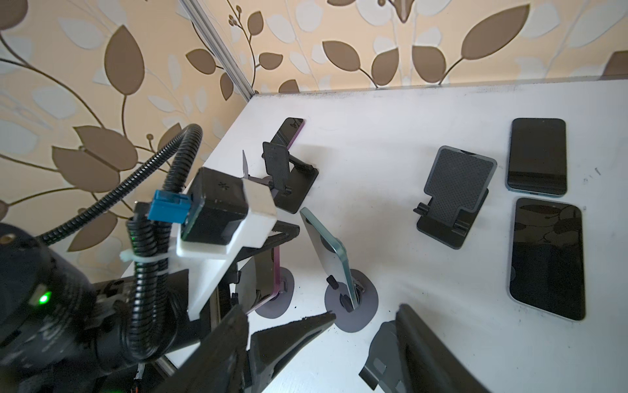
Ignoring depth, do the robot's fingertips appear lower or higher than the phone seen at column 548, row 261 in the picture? lower
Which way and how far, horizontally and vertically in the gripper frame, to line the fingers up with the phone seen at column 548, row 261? right by 30.1 cm, down by 11.9 cm
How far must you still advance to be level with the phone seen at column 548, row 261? roughly 16.2 cm
